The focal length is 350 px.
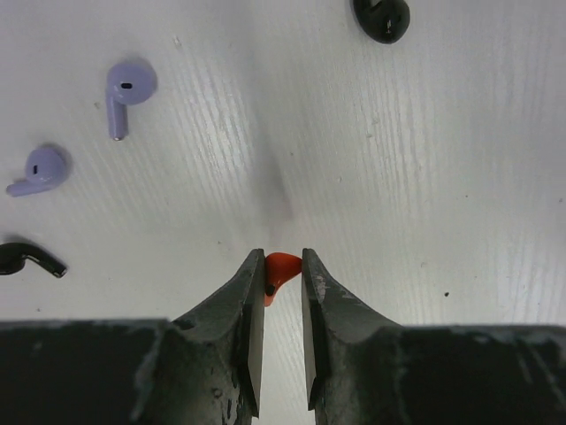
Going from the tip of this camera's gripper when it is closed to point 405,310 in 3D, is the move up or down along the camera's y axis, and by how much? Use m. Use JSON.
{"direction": "down", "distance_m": 0.036}

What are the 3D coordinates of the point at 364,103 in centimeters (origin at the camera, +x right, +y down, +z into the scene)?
(3.2, -4.5, 14.2)

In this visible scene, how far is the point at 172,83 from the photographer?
5.44 inches

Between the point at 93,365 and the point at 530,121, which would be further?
the point at 530,121

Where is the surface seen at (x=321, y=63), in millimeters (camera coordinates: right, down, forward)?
(13, -58, 135)

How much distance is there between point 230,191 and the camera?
0.525 feet

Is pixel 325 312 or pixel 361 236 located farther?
pixel 361 236

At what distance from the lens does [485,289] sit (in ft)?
0.62

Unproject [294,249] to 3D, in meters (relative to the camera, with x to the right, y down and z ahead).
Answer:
(0.003, 0.019, 0.175)

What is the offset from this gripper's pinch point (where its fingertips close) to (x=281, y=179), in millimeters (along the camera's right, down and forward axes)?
(-1, -34, 8)

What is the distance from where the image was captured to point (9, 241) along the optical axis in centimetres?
17.1

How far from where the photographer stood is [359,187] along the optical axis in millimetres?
160

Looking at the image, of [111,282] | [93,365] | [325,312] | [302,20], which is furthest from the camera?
[111,282]

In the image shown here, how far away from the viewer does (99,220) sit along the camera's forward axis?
0.17 m

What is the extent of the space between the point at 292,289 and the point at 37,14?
0.529ft

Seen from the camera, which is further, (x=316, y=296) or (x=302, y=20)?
(x=302, y=20)

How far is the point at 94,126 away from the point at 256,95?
7.1cm

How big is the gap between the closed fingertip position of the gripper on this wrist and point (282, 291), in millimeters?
46

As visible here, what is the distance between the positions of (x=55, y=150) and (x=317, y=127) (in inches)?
4.54

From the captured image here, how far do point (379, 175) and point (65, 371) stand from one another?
0.470 ft

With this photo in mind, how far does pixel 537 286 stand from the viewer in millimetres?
187

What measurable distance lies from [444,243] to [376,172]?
0.06 m

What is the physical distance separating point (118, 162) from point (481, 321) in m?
0.21

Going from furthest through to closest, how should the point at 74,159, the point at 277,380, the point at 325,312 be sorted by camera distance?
the point at 277,380, the point at 74,159, the point at 325,312

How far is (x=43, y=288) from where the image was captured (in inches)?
7.29

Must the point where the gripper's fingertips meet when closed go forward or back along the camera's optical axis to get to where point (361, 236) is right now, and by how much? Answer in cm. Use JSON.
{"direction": "forward", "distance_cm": 2.3}

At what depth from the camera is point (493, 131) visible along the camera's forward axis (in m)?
0.15
